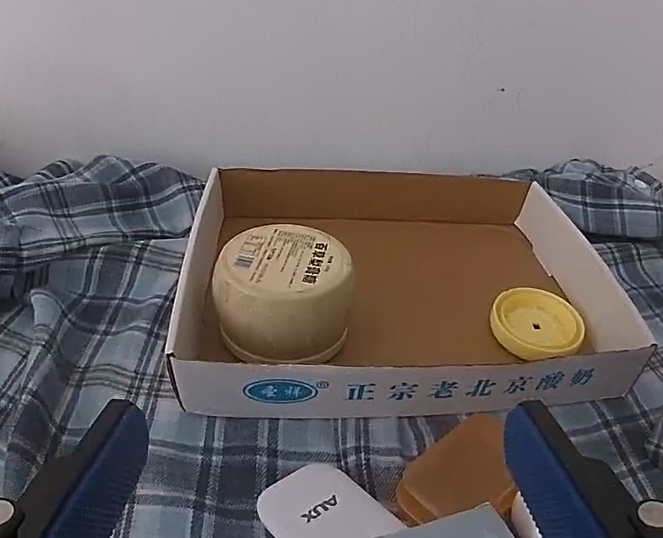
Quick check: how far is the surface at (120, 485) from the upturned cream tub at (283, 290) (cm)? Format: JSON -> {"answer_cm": 15.0}
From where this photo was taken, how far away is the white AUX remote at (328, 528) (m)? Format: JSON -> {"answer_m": 0.175}
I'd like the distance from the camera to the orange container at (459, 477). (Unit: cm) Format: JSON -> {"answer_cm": 19.2}
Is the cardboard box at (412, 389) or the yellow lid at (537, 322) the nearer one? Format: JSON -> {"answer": "cardboard box"}
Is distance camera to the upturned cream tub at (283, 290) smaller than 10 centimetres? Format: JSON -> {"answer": false}
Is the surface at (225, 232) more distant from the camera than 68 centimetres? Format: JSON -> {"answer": false}
